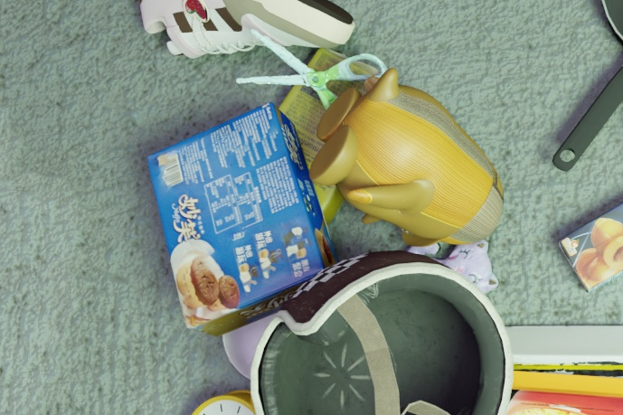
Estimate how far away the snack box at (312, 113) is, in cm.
96.2
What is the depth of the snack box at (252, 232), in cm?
88.3
